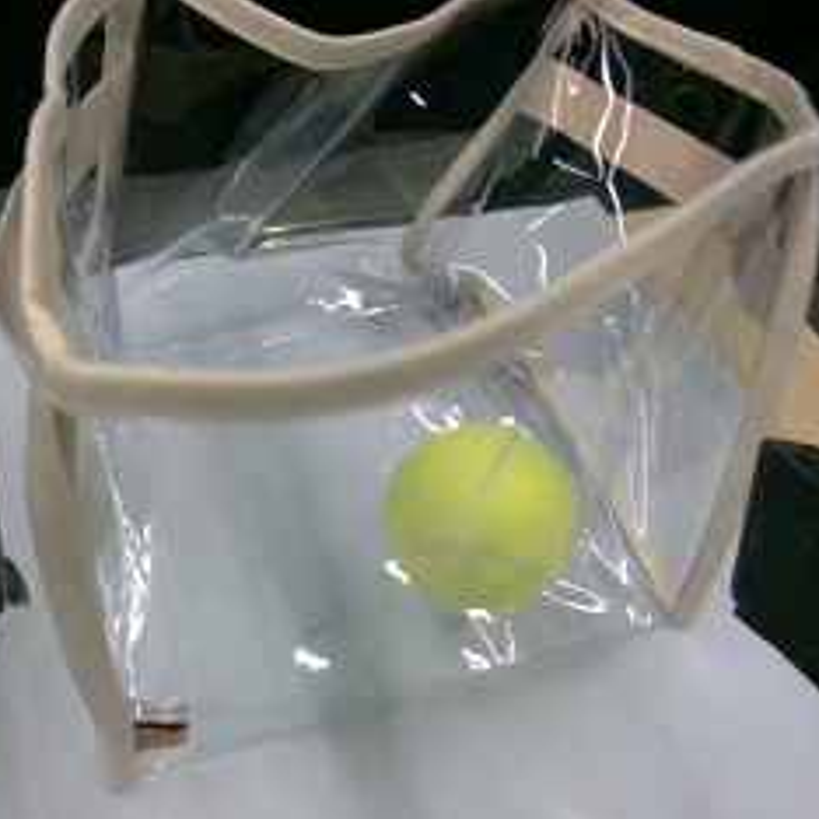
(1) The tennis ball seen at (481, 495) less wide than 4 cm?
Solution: No
